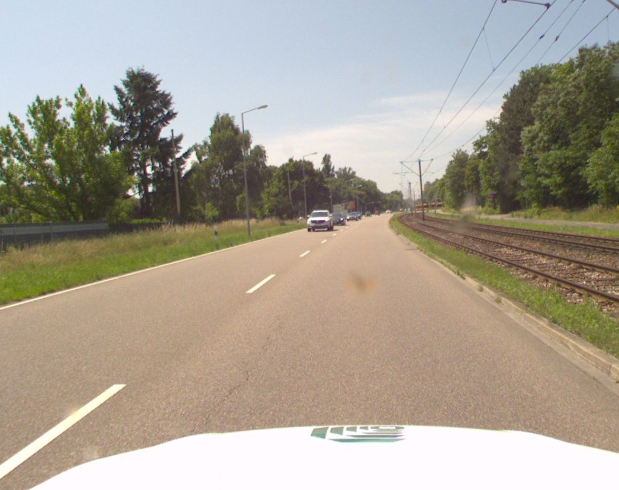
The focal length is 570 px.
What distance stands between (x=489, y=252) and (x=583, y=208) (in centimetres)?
2983

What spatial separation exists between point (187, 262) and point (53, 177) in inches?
924

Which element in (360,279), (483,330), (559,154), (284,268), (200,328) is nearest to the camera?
(483,330)

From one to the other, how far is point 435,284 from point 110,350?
260 inches

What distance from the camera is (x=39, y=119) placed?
38.8m

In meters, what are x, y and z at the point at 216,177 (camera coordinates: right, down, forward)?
(-11.26, -8.31, 71.40)

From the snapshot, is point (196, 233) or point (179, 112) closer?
point (196, 233)

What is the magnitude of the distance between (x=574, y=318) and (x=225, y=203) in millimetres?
67597

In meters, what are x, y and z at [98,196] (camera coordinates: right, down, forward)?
(-14.07, -3.30, 39.59)

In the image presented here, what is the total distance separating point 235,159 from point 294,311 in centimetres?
6316

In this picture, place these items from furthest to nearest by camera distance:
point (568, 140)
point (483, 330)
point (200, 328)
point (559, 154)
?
1. point (568, 140)
2. point (559, 154)
3. point (200, 328)
4. point (483, 330)

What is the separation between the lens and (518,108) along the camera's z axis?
58.0m

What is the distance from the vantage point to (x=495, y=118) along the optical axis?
70740mm

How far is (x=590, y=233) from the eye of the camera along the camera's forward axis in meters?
23.8

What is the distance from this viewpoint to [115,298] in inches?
444

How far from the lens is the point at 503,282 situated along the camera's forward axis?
9.91 metres

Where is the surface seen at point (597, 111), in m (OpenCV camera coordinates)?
(22.69, -10.37, 42.98)

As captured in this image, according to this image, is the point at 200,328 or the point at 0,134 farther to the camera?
the point at 0,134

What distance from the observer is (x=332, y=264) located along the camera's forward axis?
1634 centimetres

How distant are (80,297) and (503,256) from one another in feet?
38.9

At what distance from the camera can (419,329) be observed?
7.21 meters

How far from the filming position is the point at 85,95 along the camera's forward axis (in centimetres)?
4240

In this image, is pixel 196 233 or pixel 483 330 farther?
pixel 196 233
